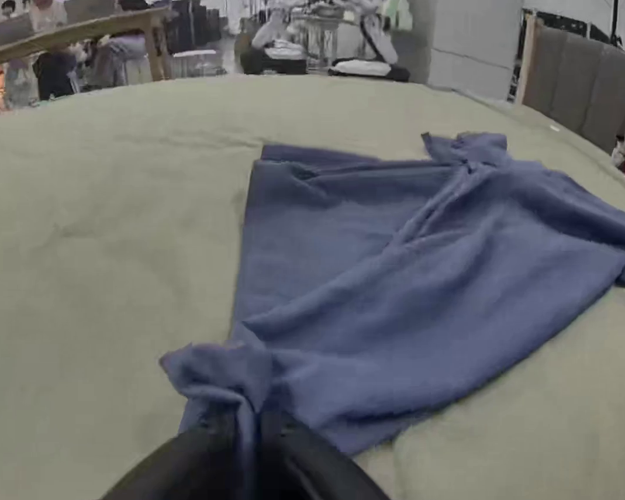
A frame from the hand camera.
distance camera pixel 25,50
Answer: 1032 millimeters
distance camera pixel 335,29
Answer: 3206 millimeters
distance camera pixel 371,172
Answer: 303 millimeters
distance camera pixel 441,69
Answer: 2795 millimeters
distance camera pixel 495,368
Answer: 153 millimeters
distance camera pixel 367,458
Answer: 122 millimeters
